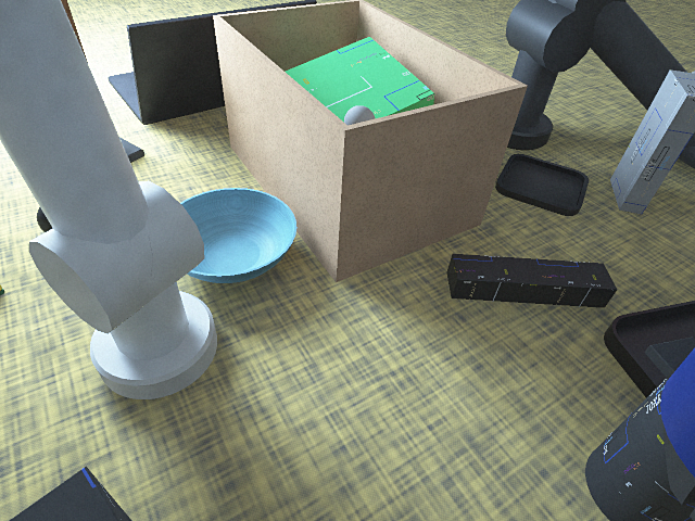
Prompt: Could you figure out which of the spot at x=20, y=333 and the box at x=656, y=143 is farther away?
Response: the box at x=656, y=143

Prompt: Could you figure out which of the spot at x=39, y=142 and the bowl at x=240, y=232 is farther away?
Response: the bowl at x=240, y=232

Prompt: Could you figure out which of the tray at x=543, y=185 and the spot at x=649, y=457 is farther away?
Response: the tray at x=543, y=185

Prompt: Could you figure out which of the spot at x=260, y=180 and the spot at x=302, y=325 is farther away?
Response: the spot at x=260, y=180

Prompt: depth from camera for the spot at x=538, y=272
Response: 23.1in

